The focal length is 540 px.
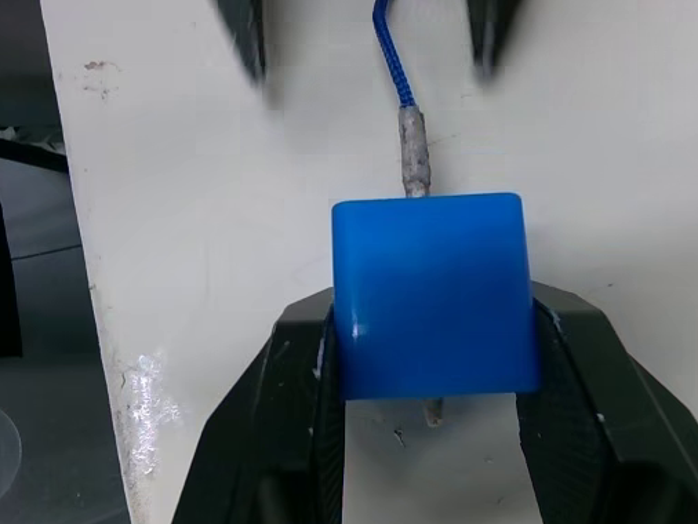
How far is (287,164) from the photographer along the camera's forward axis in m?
0.11

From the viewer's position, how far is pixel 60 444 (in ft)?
0.84

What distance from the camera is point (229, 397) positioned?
0.07 metres

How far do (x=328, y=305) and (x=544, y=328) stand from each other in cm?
3.3

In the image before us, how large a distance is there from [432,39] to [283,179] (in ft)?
0.14

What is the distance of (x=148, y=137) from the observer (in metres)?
0.12

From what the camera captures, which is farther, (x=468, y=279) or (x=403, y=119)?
(x=403, y=119)

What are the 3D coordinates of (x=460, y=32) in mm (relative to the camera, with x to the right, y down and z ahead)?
(24, -49, 113)

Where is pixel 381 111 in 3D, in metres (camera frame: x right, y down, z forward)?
(0.007, -0.031, 0.111)

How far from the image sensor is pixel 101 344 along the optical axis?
0.11 m

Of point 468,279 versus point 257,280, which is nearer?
point 468,279

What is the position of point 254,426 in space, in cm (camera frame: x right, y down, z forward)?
(-1.1, 1.9, 6.3)

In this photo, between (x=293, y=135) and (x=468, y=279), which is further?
(x=293, y=135)

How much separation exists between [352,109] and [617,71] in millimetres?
55

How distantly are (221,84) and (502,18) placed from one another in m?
0.06

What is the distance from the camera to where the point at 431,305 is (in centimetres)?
7.8

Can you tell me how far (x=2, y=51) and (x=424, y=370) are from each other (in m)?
0.34

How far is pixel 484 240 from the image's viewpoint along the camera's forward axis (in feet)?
0.26

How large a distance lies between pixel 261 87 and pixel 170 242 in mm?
37

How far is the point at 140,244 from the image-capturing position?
11.1cm

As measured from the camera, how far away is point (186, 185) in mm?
112
